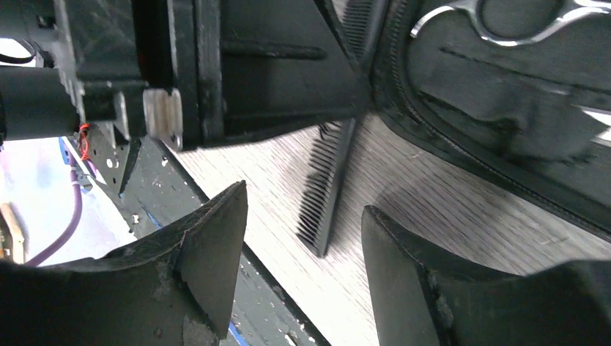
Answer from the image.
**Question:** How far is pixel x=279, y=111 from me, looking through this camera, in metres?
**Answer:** 0.104 metres

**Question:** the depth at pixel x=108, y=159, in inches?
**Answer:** 11.3 inches

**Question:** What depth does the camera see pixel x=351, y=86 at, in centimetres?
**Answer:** 12.6 centimetres

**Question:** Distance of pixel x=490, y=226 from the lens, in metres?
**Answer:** 0.122 metres

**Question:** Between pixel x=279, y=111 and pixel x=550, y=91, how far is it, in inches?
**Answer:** 3.3 inches

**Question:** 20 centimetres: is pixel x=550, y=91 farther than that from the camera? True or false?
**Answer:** false

